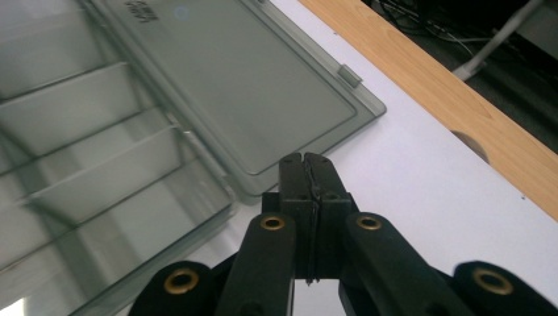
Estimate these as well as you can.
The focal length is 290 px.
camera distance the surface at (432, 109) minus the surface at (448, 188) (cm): 6
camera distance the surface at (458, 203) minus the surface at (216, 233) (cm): 4
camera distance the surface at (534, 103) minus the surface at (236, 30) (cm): 112
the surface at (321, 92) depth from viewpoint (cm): 22
